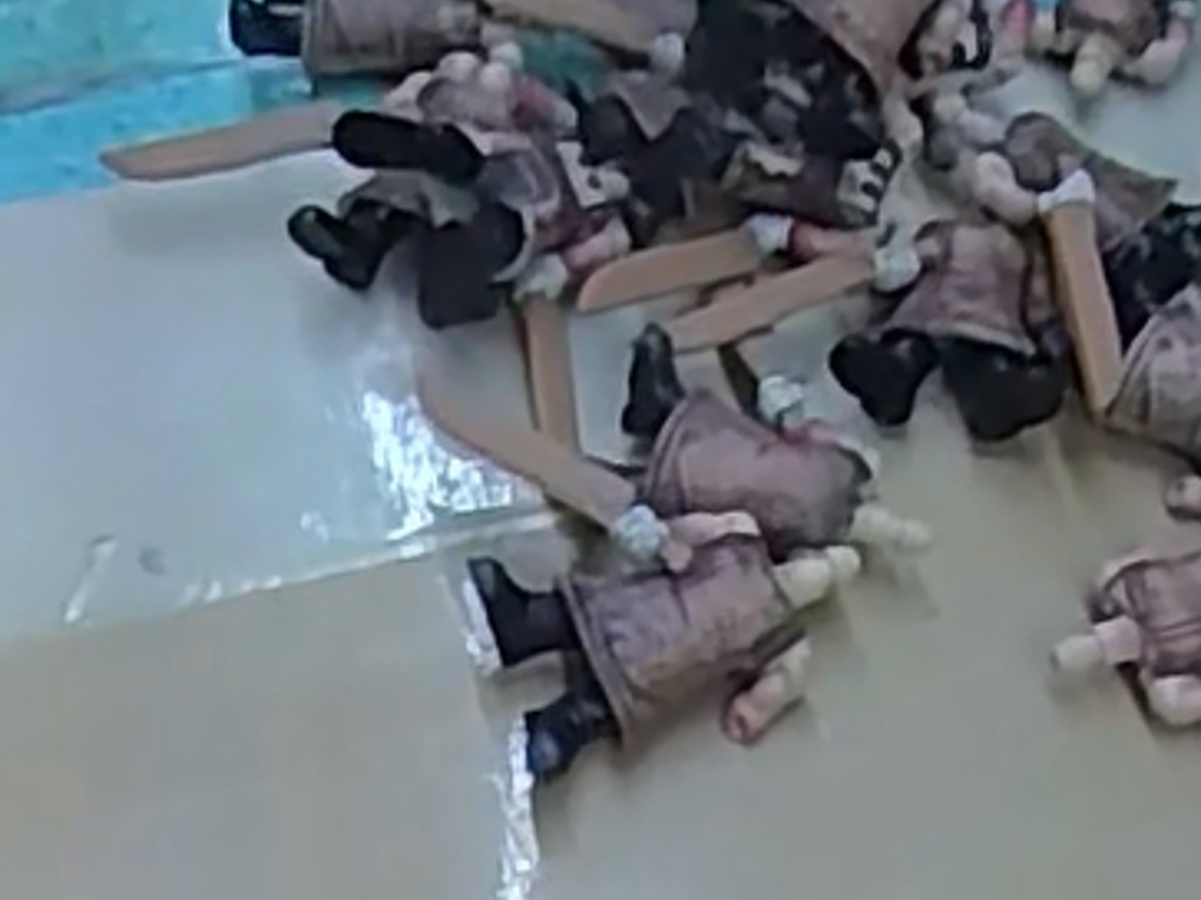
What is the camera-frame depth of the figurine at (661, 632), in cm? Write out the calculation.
Opposite edges: (480, 627), (859, 553)
Real span parallel to the image plane ~ 6.2 cm
Span in the image = sqrt((859 - 480)**2 + (627 - 553)**2) = 386 px
Focal length ~ 1970 px
Distance from the camera = focal length * real span / span in the image = 1970 * 6.2 / 386 = 31.6 cm
